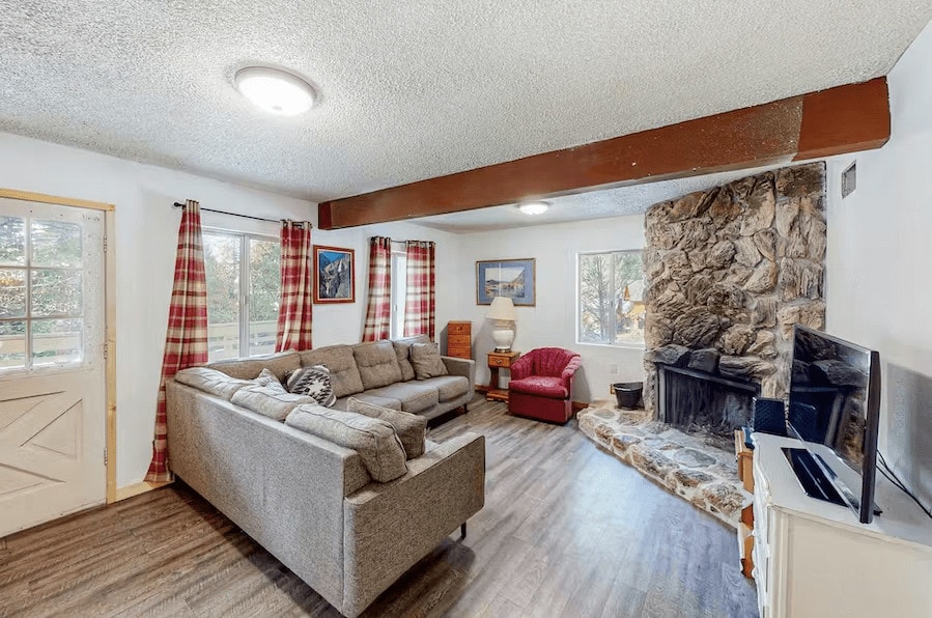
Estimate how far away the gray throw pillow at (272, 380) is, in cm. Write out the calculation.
Edge pixels: (260, 370), (287, 392)
Physical span ~ 26.2 cm
Apparent span = sqrt((287 - 260)**2 + (392 - 370)**2) = 35 px
Focal length ~ 390 px
Distance = focal length * physical span / apparent span = 390 * 26.2 / 35 = 291.9 cm
